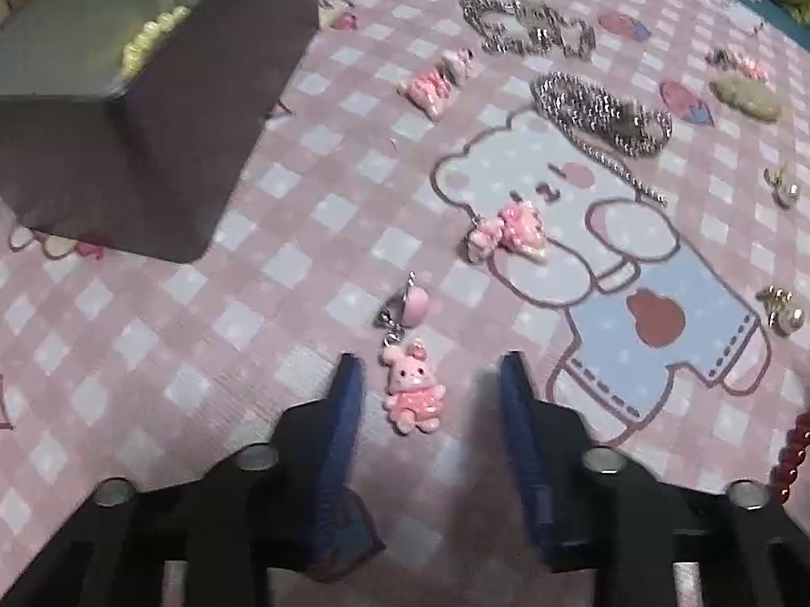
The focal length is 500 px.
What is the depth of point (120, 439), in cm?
11.0
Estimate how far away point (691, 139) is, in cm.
19.7
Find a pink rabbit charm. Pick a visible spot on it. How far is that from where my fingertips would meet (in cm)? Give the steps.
Where the fingertips would meet: at (434, 373), depth: about 13.1 cm
Pink rabbit charm: at (416, 399), depth: about 12.6 cm
Forward = object depth - fingertip depth = 12.6 - 13.1 = -0.5 cm
Right of the fingertips: about -0.5 cm
Down from the fingertips: about 0.6 cm
Distance = sqrt(forward^2 + right^2 + down^2) = sqrt((-0.5)^2 + (-0.5)^2 + 0.6^2) = 0.9 cm
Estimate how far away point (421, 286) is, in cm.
14.5
